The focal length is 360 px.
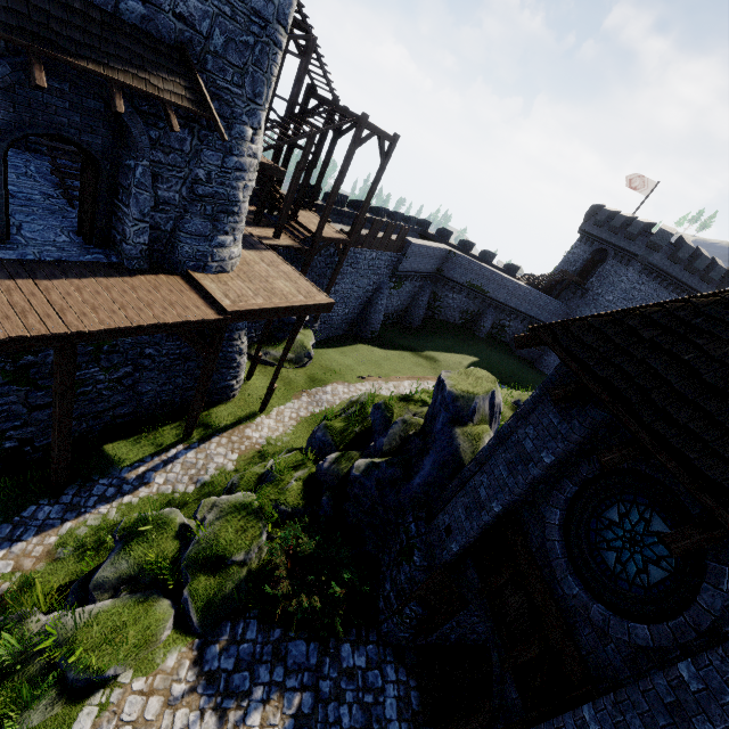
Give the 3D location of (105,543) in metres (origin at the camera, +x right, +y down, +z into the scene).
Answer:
(-7.22, 5.00, 10.16)

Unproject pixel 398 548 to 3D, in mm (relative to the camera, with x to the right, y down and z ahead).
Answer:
(845, 4625, 9164)

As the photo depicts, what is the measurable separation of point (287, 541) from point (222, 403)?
8859 millimetres

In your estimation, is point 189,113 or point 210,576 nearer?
point 210,576

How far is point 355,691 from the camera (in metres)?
7.59

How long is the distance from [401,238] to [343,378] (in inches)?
526

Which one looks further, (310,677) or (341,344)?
(341,344)

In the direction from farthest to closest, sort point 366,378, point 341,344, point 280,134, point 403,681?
point 341,344, point 366,378, point 280,134, point 403,681

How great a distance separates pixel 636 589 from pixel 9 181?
18503 mm

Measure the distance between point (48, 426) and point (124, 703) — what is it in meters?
8.09

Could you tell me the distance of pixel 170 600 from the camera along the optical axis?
8000 mm

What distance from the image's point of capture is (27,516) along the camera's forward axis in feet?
32.4

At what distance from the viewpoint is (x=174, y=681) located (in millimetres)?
6883

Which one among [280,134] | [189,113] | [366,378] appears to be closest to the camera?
[189,113]

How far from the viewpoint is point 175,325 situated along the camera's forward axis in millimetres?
9844

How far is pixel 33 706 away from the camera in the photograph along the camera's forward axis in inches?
238

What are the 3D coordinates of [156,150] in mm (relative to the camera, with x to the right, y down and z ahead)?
(-5418, -5566, 9500)

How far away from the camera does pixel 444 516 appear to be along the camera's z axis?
846 cm

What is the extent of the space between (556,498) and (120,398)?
1331 cm

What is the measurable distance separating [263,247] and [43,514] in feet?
39.7

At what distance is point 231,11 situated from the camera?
8.80 meters

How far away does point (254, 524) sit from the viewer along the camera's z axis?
927 cm

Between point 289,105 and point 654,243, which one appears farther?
point 654,243
